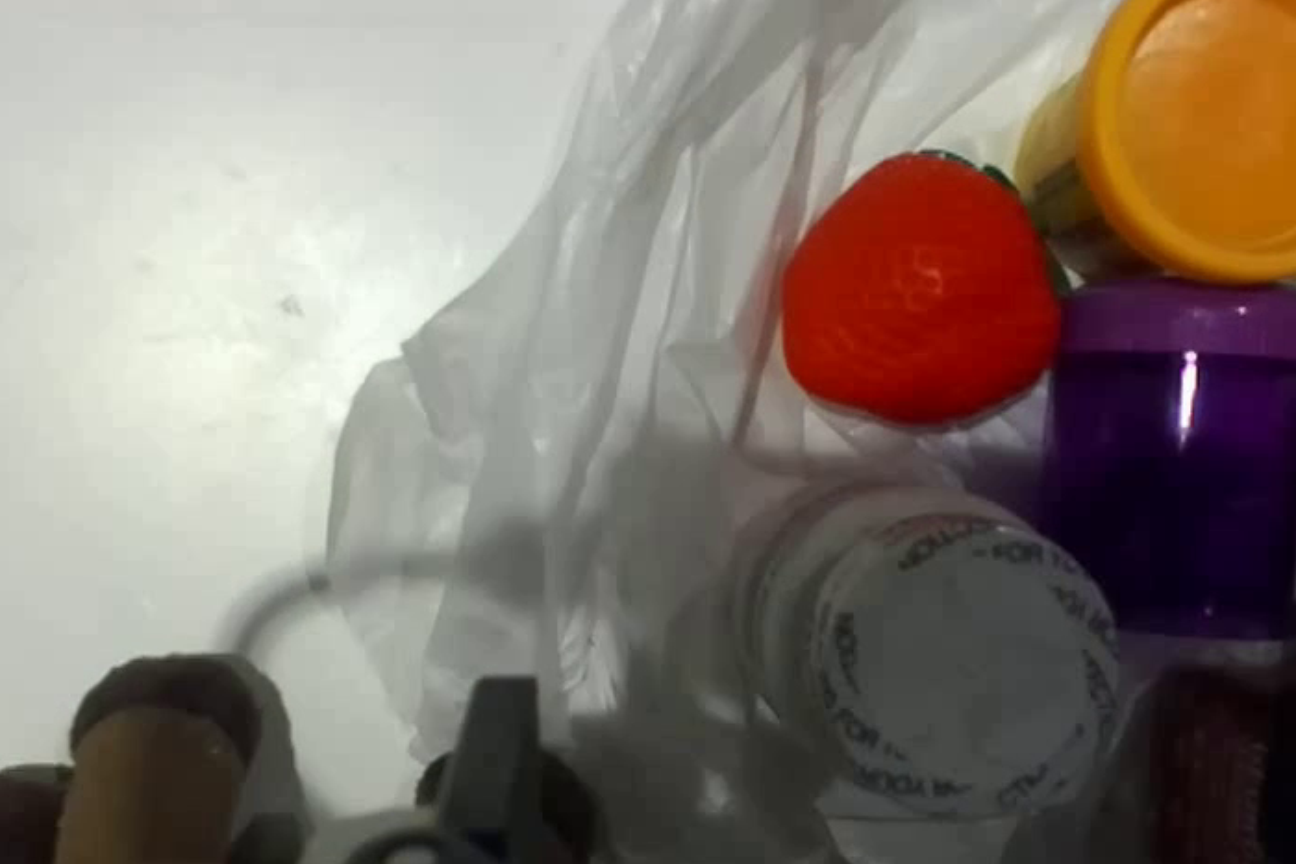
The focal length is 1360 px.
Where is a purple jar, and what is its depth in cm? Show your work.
Position in the image: (1185, 478)
Endpoints: (1158, 633), (1199, 284)
Span in pixels = √((1199 - 1158)² + (633 - 284)²) = 351 px
True span ≈ 5.7 cm
Distance from the camera = focal length × true span / span in pixels = 1360 × 5.7 / 351 = 22.1 cm
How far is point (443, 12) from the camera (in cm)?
24.7
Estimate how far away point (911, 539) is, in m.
0.177
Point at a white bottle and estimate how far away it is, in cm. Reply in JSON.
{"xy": [971, 661], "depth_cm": 17.7}
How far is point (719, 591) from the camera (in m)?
0.230
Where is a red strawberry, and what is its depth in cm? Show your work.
Position in the image: (922, 295)
Endpoints: (788, 366), (1037, 232)
Span in pixels = √((1037 - 788)² + (366 - 232)²) = 283 px
True span ≈ 4.5 cm
Distance from the camera = focal length × true span / span in pixels = 1360 × 4.5 / 283 = 21.6 cm
